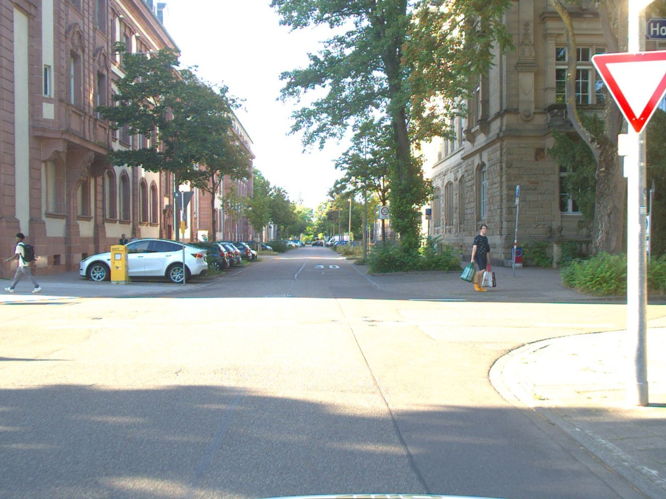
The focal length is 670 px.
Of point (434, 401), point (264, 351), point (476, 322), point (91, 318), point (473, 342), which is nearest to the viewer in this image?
point (434, 401)

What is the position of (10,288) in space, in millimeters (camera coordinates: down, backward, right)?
(1096, -20153, -9506)

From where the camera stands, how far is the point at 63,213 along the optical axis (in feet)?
98.4

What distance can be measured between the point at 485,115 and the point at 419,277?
11192 mm

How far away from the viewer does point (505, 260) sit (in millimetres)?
31271

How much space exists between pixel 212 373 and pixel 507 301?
1089 cm

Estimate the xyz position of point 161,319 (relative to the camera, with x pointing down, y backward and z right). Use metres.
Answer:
(1.32, -13.49, -3.41)

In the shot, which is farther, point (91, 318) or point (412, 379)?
point (91, 318)

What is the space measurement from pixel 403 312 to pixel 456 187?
31997 mm

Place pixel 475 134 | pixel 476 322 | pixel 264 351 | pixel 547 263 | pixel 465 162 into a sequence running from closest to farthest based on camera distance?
pixel 264 351 < pixel 476 322 < pixel 547 263 < pixel 475 134 < pixel 465 162

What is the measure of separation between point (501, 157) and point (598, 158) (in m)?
11.5

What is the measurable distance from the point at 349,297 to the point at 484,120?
19.2 meters

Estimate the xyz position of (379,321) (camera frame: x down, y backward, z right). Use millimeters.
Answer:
(1311, -12810, 894)

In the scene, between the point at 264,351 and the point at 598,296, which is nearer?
the point at 264,351

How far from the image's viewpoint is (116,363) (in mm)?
8658

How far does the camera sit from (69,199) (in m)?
30.5

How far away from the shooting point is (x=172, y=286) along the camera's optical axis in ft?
77.1

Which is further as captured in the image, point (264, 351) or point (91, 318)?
point (91, 318)

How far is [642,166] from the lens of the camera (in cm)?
2370

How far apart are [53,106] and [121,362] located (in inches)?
851

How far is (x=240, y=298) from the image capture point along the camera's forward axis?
17814 millimetres

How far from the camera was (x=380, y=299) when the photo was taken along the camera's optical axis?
57.1 feet

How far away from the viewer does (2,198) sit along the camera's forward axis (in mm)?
23926
